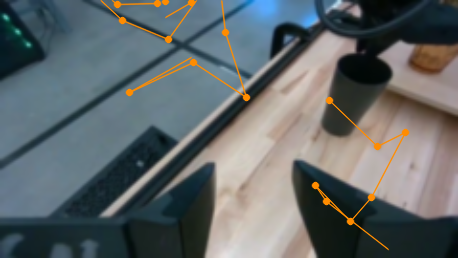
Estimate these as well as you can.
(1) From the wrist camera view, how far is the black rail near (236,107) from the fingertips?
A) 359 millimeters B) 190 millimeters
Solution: A
